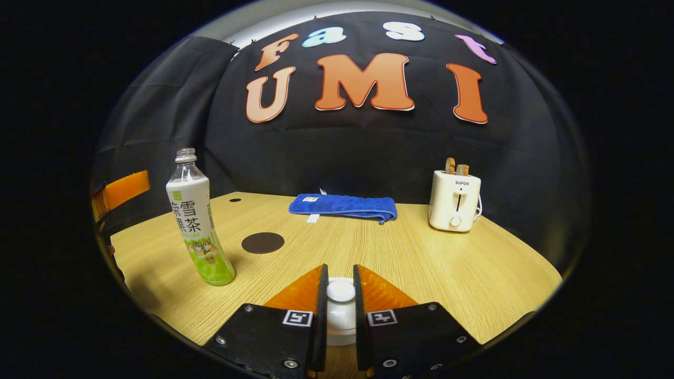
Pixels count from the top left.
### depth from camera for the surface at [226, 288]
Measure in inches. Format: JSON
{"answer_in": 6.5}

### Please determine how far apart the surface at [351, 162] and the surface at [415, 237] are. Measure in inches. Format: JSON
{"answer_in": 15.8}

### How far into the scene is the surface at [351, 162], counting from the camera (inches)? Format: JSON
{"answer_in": 25.3}

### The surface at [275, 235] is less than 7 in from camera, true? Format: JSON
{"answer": false}

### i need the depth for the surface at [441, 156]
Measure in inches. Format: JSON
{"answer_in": 21.1}

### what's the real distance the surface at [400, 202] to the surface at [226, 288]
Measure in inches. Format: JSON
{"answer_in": 25.3}

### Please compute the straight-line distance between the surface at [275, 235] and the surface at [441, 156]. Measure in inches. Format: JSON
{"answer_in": 24.6}

